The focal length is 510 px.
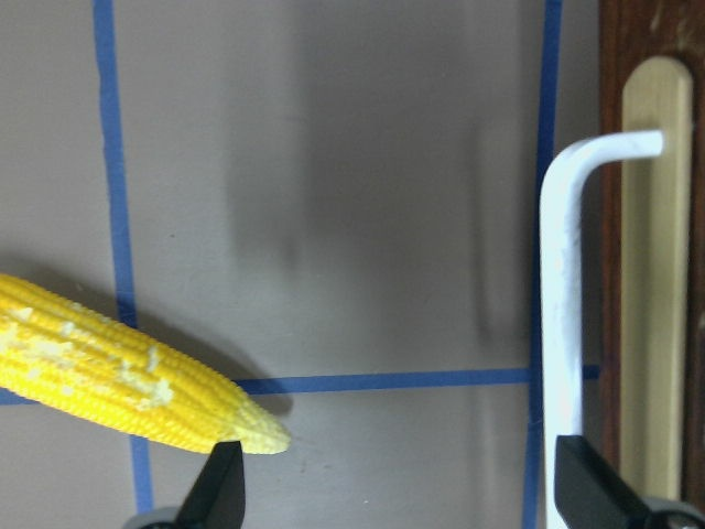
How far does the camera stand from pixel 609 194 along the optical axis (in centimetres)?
19.5

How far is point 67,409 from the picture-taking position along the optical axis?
253 millimetres

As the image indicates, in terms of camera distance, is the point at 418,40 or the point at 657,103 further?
the point at 418,40

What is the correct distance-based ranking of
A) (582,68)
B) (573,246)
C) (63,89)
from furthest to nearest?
(582,68), (63,89), (573,246)

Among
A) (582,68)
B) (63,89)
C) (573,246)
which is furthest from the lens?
(582,68)

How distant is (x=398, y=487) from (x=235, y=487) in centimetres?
21.7

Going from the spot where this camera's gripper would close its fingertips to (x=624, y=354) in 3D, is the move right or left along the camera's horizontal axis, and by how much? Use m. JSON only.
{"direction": "right", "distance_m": 0.087}

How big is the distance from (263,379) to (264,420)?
2.9 centimetres

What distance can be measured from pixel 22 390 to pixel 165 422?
0.229 feet

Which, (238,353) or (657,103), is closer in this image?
(657,103)

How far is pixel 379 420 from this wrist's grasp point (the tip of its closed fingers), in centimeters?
16.3

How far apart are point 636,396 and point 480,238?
0.139 meters

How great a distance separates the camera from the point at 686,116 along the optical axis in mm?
152

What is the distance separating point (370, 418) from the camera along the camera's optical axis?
31.8 cm

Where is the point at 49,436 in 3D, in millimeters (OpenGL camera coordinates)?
(-180, -100, -299)

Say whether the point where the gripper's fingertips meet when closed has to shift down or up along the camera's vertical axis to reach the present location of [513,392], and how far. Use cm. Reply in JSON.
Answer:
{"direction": "down", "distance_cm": 2.3}

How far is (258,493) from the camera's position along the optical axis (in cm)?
31.9

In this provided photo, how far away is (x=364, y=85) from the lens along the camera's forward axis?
0.929 feet

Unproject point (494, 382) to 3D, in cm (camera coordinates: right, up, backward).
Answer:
(8.7, -7.3, -32.2)

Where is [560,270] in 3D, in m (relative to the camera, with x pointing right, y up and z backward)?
(0.062, -0.001, -0.155)

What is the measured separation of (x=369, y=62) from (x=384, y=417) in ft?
0.690

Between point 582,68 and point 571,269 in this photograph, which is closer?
point 571,269

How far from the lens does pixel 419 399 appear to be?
0.319 metres

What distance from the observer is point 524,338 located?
1.050 feet

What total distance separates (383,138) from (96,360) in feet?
0.625

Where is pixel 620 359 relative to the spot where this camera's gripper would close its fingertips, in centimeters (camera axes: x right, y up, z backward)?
(8.9, 2.2, -3.5)

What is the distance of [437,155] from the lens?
29.5cm
